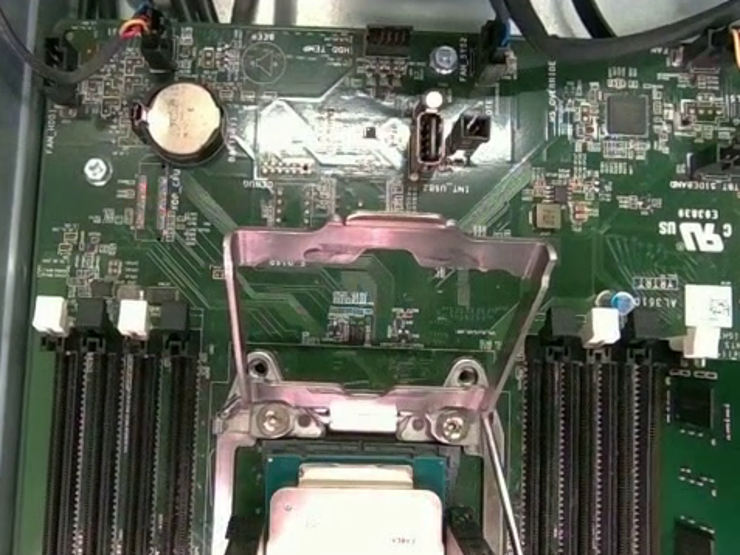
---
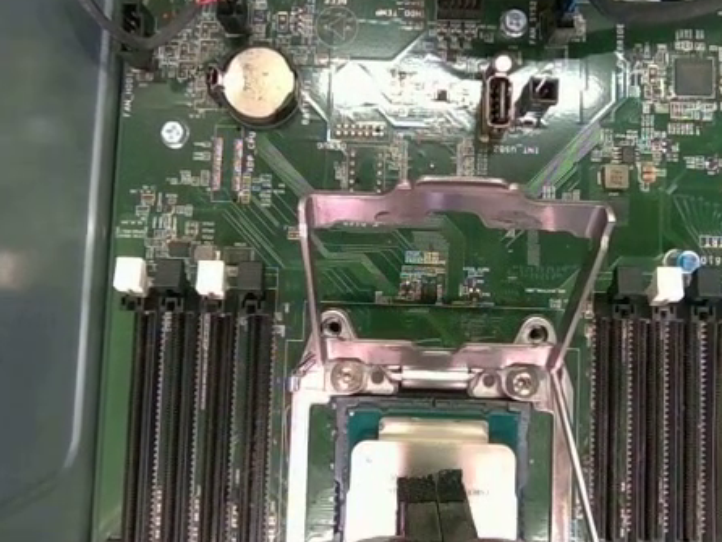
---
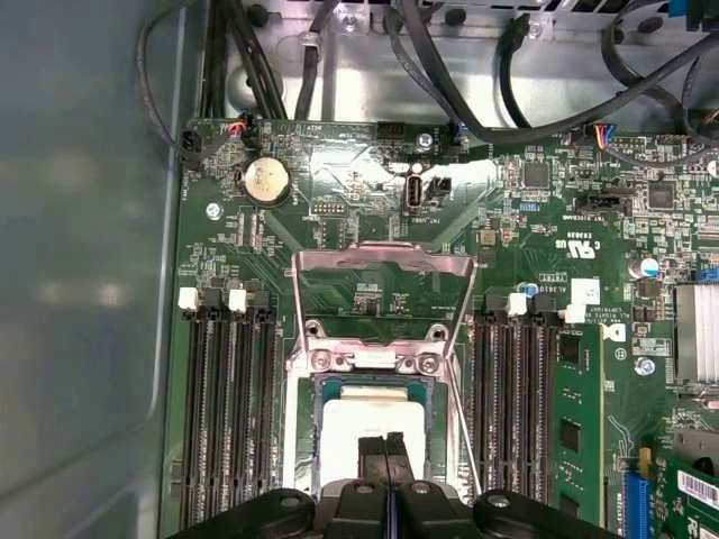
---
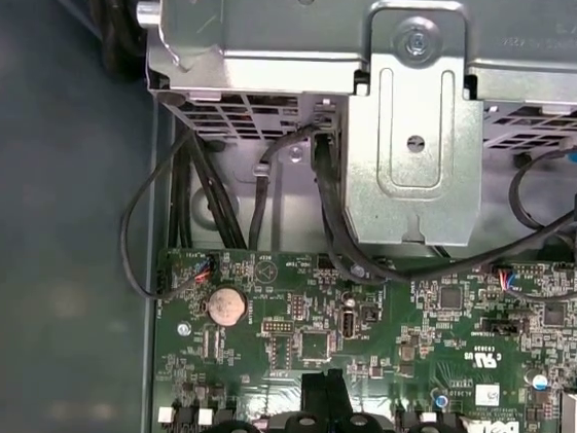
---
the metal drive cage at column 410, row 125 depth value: 14.3 cm
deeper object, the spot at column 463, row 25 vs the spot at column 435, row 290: the spot at column 435, row 290
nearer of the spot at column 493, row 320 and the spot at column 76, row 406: the spot at column 76, row 406
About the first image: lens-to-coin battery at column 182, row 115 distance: 16.1 cm
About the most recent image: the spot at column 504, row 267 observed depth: 20.7 cm
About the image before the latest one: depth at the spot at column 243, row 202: 20.2 cm
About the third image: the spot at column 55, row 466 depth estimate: 12.7 cm
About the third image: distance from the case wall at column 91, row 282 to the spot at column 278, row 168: 8.9 cm
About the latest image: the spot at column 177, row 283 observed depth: 22.6 cm
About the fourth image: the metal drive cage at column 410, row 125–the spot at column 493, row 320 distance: 13.6 cm
